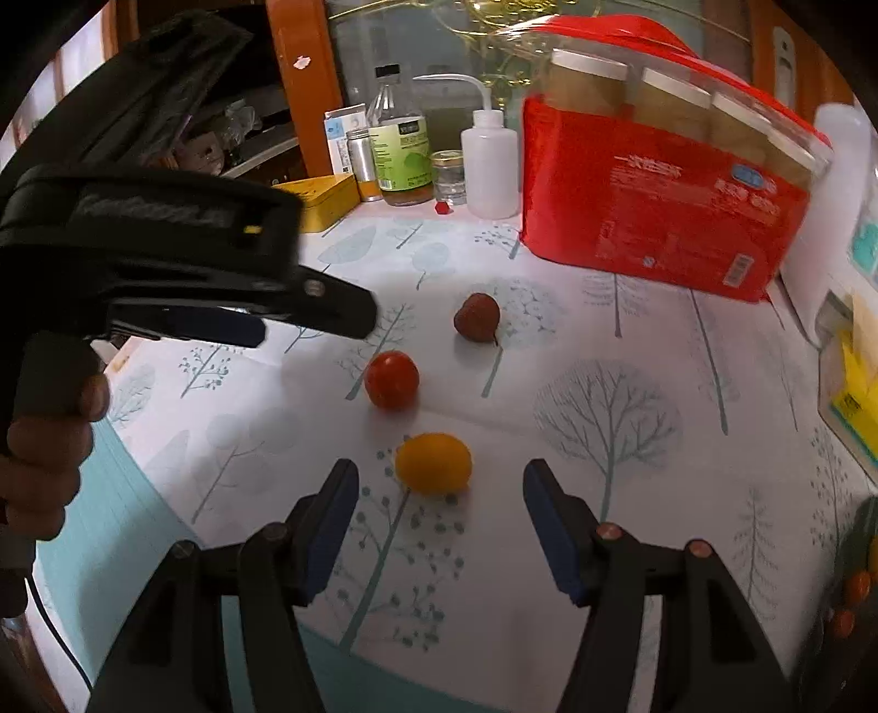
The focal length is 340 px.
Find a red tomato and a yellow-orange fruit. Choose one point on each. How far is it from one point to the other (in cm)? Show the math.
Red tomato: pixel (391, 380), depth ≈ 18.7 cm
Yellow-orange fruit: pixel (434, 464), depth ≈ 15.1 cm
Difference across the image ≈ 4.5 cm
Depth difference = 18.7 − 15.1 = 3.6 cm
Straight-line distance = √(difference across the image² + depth difference²) = √(4.5² + 3.6²) = 5.8 cm
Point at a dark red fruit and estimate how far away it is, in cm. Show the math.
Location: (476, 317)
Opposite edges: (473, 342), (480, 292)
Size in the image = √((480 − 473)² + (342 − 292)²) = 50 px
Real size ≈ 3.4 cm
Depth = focal length × real size / size in the image = 340 × 3.4 / 50 = 23.1 cm
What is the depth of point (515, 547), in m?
0.145
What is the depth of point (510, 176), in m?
0.317
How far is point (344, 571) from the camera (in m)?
0.144
